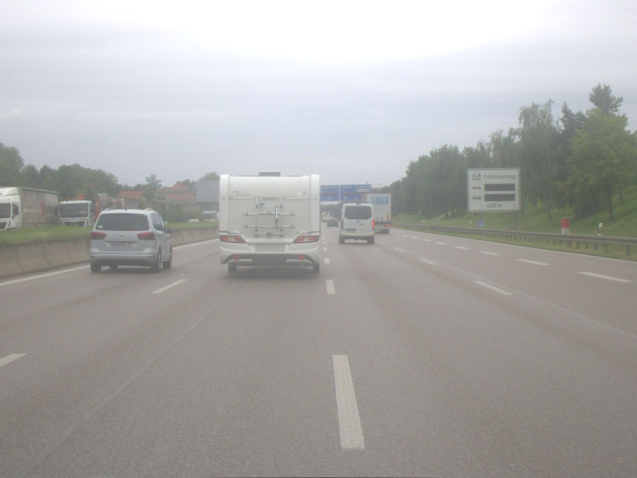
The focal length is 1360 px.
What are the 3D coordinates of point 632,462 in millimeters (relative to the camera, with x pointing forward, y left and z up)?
(8419, -1932, -1368)

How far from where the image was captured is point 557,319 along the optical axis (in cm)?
2028

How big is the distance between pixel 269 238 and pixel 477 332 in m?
14.4

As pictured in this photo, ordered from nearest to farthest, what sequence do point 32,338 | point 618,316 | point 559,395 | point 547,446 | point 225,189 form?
point 547,446 < point 559,395 < point 32,338 < point 618,316 < point 225,189

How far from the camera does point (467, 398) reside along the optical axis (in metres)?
11.3

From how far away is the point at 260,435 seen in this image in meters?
9.43

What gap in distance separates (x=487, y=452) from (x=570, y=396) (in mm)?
2961

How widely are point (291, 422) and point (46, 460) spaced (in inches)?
86.4

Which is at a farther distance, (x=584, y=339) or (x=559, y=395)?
(x=584, y=339)

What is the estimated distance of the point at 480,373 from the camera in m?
13.1

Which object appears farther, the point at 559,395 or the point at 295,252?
the point at 295,252

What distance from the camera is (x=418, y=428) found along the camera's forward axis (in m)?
9.77

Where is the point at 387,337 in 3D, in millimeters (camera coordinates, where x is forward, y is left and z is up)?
(17049, -863, -1230)

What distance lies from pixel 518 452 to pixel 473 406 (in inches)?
83.2

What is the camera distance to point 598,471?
326 inches

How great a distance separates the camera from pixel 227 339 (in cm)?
1669

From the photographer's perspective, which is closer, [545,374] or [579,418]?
[579,418]

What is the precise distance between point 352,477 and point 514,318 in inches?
500

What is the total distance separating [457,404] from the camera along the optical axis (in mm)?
11040

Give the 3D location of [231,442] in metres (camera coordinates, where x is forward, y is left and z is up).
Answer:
(9.07, 0.58, -1.34)

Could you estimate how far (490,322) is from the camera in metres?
19.5

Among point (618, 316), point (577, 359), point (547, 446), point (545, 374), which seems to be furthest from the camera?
point (618, 316)

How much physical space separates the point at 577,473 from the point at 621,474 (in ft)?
0.94
